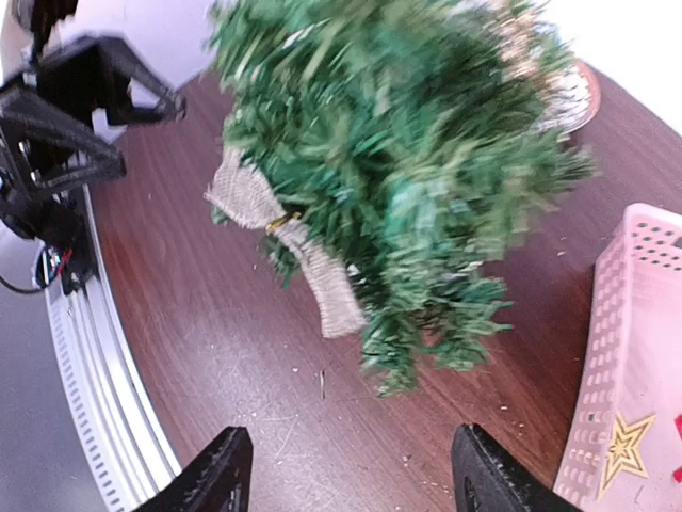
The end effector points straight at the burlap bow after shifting 4.1cm to the left and 4.4cm up.
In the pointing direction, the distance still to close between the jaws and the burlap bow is 8.0cm.
